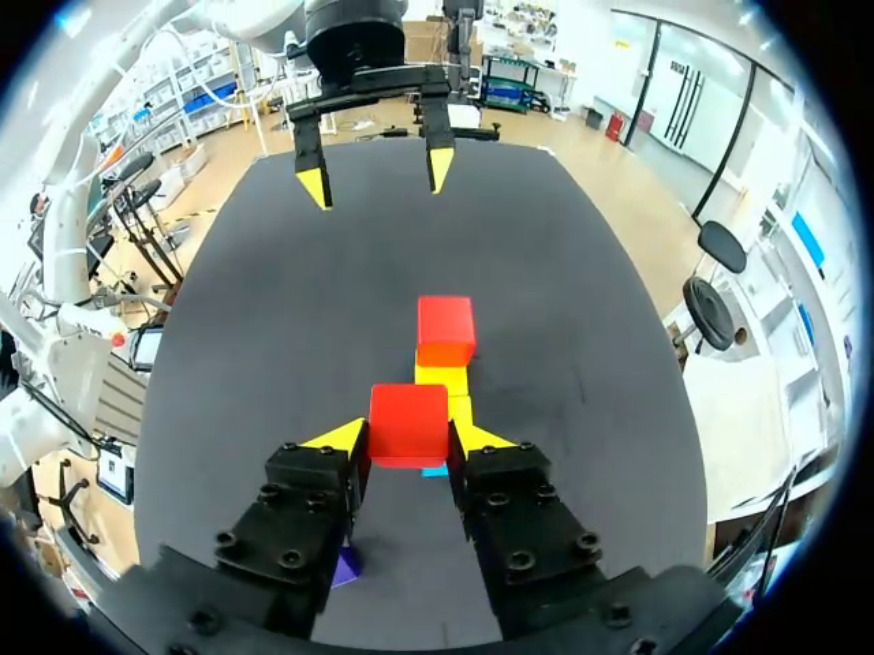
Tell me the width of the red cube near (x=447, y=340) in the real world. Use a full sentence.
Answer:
A gripper closing on the red cube near (x=447, y=340) needs an opening of about 29 mm.
